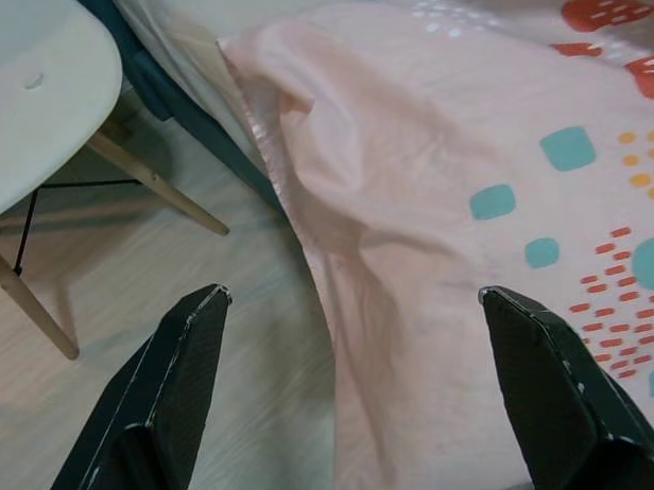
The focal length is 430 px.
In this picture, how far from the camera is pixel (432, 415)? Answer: Approximately 0.261 m.
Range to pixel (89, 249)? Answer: Approximately 0.949 m.
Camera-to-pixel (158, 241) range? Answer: Approximately 0.946 m.
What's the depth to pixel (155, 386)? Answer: Approximately 0.071 m.
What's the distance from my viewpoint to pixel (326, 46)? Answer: Approximately 0.312 m.
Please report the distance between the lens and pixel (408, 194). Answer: Approximately 0.286 m.
